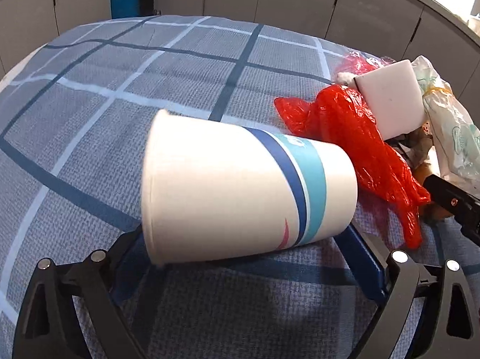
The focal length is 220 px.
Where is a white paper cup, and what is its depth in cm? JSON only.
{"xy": [247, 192], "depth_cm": 7.2}
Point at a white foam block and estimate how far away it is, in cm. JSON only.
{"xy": [393, 99], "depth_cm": 14.2}
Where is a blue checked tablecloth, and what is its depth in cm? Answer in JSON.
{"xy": [123, 85], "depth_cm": 18.9}
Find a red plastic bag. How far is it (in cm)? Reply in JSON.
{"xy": [354, 139], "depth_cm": 12.7}
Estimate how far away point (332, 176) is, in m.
0.086
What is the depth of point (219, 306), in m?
0.089
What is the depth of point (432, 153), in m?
0.152
